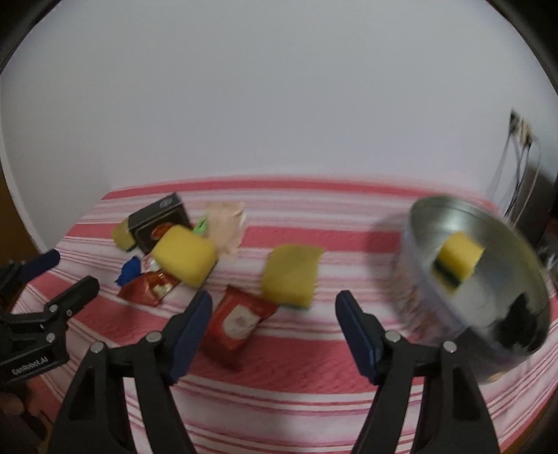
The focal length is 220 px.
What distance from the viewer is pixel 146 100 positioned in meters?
0.362

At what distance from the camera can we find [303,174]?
46.9 cm

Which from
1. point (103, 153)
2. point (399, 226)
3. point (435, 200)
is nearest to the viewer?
point (435, 200)

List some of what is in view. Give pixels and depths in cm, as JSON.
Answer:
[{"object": "round silver tin", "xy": [419, 223], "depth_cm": 25.1}]

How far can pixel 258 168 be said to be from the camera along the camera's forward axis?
1.551 feet

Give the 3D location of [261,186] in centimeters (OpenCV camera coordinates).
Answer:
(-2.7, -10.3, 42.9)

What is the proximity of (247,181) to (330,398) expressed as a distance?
42.5 cm

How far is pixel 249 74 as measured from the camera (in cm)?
33.4

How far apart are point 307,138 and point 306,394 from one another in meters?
0.443

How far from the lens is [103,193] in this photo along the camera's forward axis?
0.544m

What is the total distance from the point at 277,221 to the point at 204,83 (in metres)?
0.334

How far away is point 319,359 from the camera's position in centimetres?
16.3

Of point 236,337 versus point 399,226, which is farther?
point 399,226

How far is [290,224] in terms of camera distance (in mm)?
320

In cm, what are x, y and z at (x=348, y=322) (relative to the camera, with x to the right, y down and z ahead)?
(3.4, 3.9, 8.8)

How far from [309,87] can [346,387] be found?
1.547 ft

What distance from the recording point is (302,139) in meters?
0.421

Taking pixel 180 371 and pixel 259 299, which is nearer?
pixel 180 371
